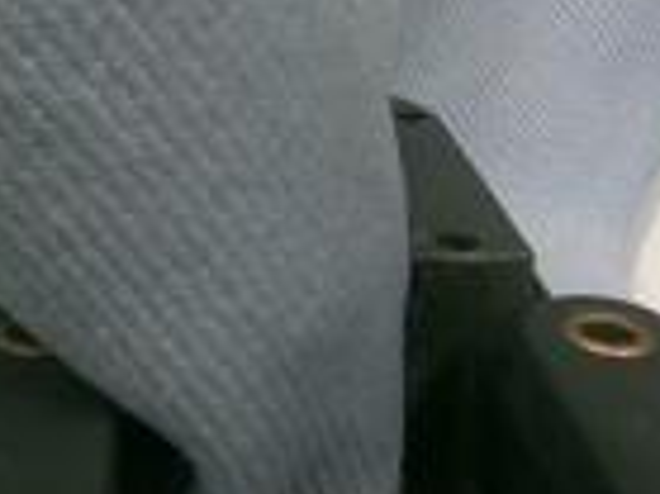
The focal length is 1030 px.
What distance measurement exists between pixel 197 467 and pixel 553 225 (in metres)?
0.074

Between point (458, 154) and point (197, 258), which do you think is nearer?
point (197, 258)

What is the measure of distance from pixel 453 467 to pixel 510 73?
7.1cm

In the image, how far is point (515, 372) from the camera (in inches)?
3.12

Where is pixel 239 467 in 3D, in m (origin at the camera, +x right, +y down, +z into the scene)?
(-0.007, 0.016, 0.077)

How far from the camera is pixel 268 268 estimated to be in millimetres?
73

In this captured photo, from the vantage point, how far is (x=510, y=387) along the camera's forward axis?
0.261ft

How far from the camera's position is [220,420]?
75 mm

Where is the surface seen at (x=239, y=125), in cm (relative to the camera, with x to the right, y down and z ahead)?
(-0.6, -0.8, 6.9)

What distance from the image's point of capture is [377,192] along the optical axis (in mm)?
80

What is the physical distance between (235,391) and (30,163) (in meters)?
0.022

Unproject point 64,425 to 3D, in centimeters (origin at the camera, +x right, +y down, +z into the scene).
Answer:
(-1.8, 1.2, 6.8)

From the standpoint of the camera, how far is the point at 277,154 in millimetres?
71

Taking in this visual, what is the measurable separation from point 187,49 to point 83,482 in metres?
0.028

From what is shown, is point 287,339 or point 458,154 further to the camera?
point 458,154

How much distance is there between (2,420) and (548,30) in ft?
0.336

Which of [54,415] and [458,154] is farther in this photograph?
[458,154]

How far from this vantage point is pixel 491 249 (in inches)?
3.35

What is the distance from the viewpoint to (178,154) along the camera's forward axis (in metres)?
0.067

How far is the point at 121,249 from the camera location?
6.8cm
